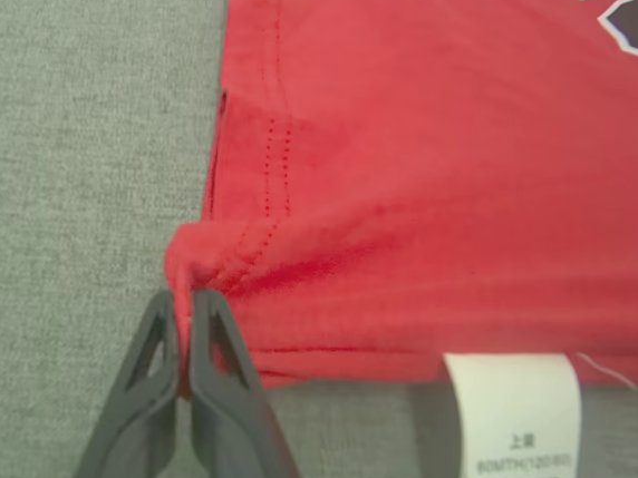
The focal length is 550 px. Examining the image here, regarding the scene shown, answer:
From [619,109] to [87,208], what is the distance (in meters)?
0.164

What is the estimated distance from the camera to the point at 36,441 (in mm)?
93

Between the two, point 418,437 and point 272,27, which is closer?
point 418,437

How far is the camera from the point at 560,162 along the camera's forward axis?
0.171m

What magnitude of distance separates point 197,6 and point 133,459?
172 millimetres

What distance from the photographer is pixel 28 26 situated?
165 mm

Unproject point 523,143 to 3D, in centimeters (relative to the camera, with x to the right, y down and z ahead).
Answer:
(5.6, -2.7, 17.4)

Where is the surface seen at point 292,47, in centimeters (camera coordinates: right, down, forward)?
(-0.9, -6.3, 18.7)

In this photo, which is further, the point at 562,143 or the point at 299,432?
the point at 562,143

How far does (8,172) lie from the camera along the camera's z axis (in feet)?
0.415

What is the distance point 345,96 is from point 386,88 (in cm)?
1.4

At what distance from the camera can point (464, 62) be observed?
0.645 feet

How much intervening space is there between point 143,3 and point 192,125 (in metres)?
0.066

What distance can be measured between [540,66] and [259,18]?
0.094 m

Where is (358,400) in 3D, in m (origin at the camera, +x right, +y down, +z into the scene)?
(0.008, 0.034, 0.117)

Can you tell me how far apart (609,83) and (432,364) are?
13.2cm

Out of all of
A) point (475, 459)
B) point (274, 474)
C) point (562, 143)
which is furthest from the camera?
point (562, 143)

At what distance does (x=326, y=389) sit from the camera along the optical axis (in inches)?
4.60

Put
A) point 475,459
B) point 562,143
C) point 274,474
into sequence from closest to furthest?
point 274,474 < point 475,459 < point 562,143

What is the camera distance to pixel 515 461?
0.357 feet

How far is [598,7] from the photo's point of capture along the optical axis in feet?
0.762

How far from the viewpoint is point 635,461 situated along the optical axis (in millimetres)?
128
